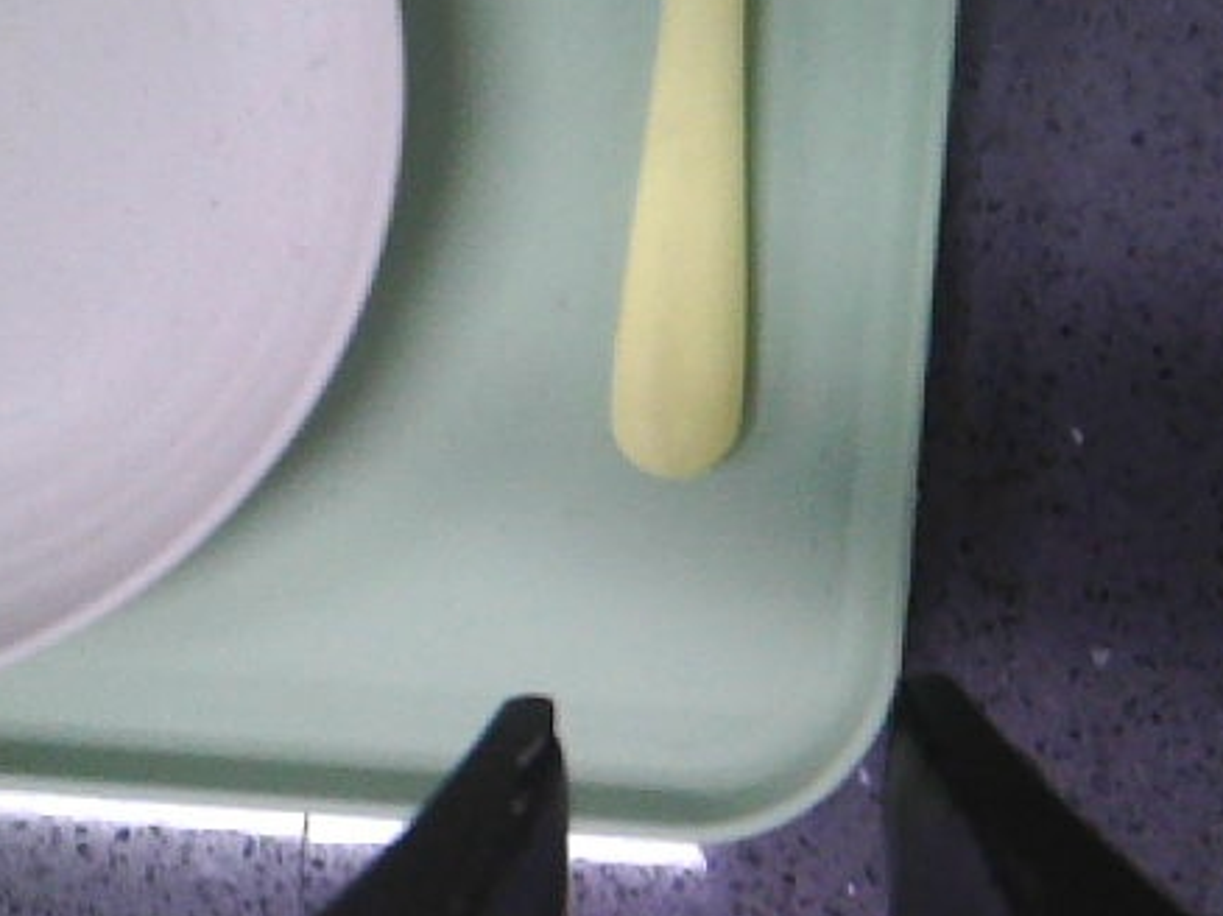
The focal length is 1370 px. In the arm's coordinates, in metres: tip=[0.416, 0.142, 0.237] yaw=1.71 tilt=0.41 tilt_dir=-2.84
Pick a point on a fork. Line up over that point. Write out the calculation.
Fork: at (682, 319)
Spot straight below the gripper: (798, 635)
Error right in the image: about -0.018 m
Error up in the image: about 0.054 m
Image right, in the arm's axes = (cos(yaw), sin(yaw)) = (cos(1.71), sin(1.71)) = (-0.139, 0.990)
Image up, in the arm's axes = (-sin(yaw), cos(yaw)) = (-0.990, -0.139)
Move = error right * image right + error up * image up = -0.018 * (-0.139, 0.990) + 0.054 * (-0.990, -0.139) = (-0.051, -0.025) m
Target = tip + move = (0.416, 0.142) + (-0.051, -0.025) = (0.365, 0.117) m
Distance to move = sqrt((-0.051)^2 + (-0.025)^2) = 0.057 m
Lined up already (within 0.02 m)? 0.057 >= 0.02, so no
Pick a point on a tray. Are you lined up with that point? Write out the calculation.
Tray: at (453, 545)
Spot straight below the gripper: (798, 635)
Error right in the image: about -0.058 m
Error up in the image: about 0.016 m
Image right, in the arm's axes = (cos(yaw), sin(yaw)) = (cos(1.71), sin(1.71)) = (-0.139, 0.990)
Image up, in the arm's axes = (-sin(yaw), cos(yaw)) = (-0.990, -0.139)
Move = error right * image right + error up * image up = -0.058 * (-0.139, 0.990) + 0.016 * (-0.990, -0.139) = (-0.008, -0.060) m
Target = tip + move = (0.416, 0.142) + (-0.008, -0.060) = (0.408, 0.082) m
Distance to move = sqrt((-0.008)^2 + (-0.060)^2) = 0.061 m
Lined up (within 0.02 m)? 0.061 >= 0.02, so no
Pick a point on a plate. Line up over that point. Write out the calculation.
Plate: at (118, 15)
Spot straight below the gripper: (798, 635)
Error right in the image: about -0.111 m
Error up in the image: about 0.107 m
Image right, in the arm's axes = (cos(yaw), sin(yaw)) = (cos(1.71), sin(1.71)) = (-0.139, 0.990)
Image up, in the arm's axes = (-sin(yaw), cos(yaw)) = (-0.990, -0.139)
Move = error right * image right + error up * image up = -0.111 * (-0.139, 0.990) + 0.107 * (-0.990, -0.139) = (-0.091, -0.125) m
Target = tip + move = (0.416, 0.142) + (-0.091, -0.125) = (0.325, 0.017) m
Distance to move = sqrt((-0.091)^2 + (-0.125)^2) = 0.155 m
Lined up already (within 0.02 m)? 0.155 >= 0.02, so no
